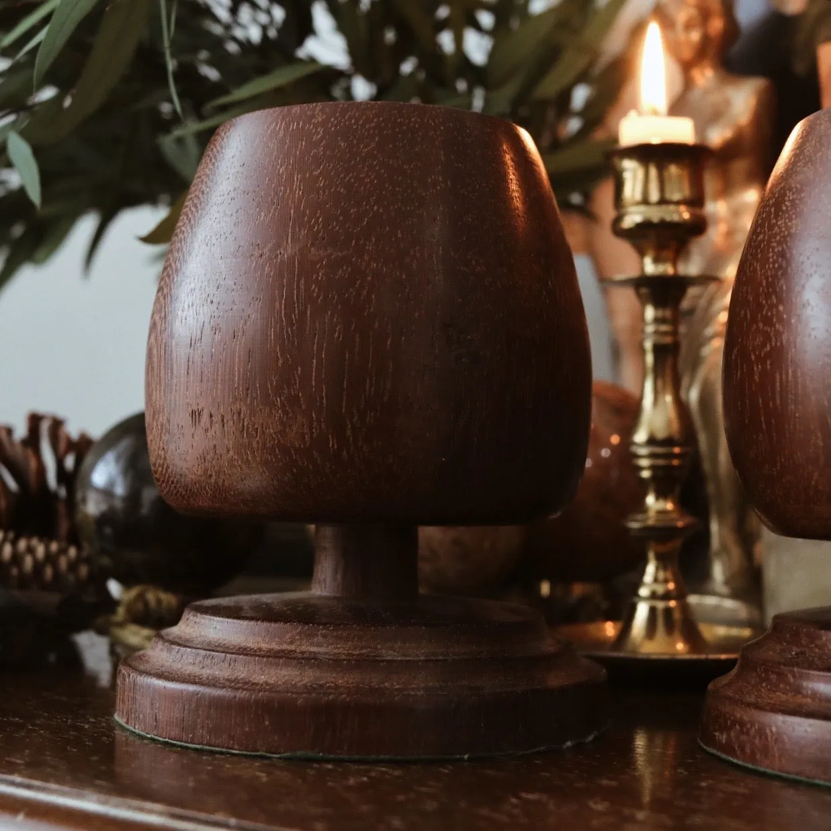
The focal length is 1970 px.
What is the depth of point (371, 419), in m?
0.420
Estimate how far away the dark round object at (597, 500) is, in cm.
61.9
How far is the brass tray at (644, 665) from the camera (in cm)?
50.4
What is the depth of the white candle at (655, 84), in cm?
53.5
